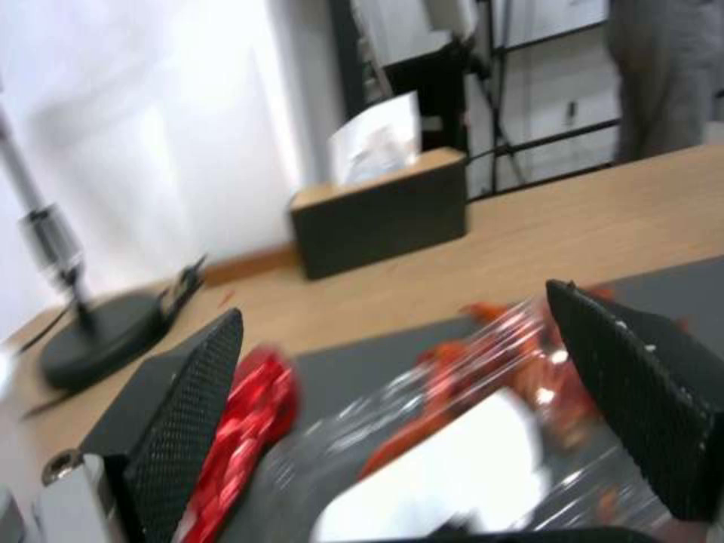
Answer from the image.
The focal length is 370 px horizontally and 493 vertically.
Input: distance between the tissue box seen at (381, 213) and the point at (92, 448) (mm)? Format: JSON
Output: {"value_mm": 449}
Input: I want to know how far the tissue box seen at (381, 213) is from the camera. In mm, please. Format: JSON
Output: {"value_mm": 503}
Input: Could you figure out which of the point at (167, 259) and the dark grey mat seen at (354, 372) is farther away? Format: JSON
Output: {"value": "point at (167, 259)"}
